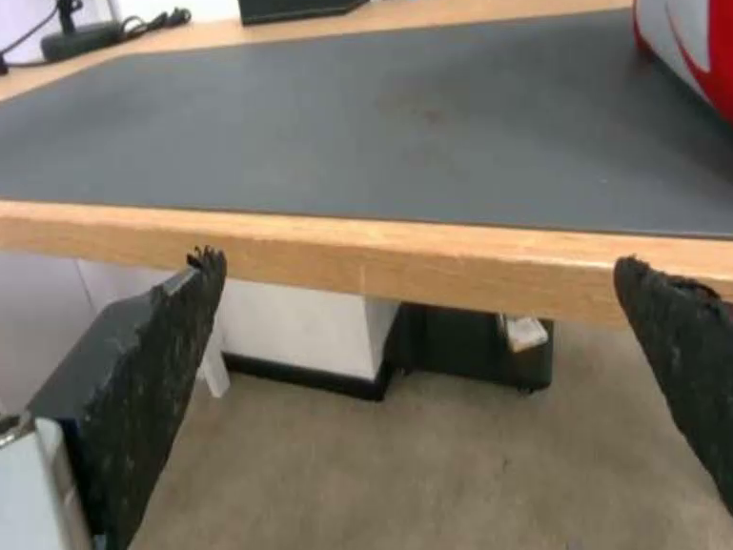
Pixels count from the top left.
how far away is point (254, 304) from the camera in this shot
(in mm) 1314 millimetres
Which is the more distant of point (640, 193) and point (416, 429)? Point (416, 429)
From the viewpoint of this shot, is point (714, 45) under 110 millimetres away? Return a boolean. False
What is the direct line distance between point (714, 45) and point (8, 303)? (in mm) 1230 millimetres
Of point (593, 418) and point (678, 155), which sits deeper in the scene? Point (593, 418)
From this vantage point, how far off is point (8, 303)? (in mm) 1009 millimetres
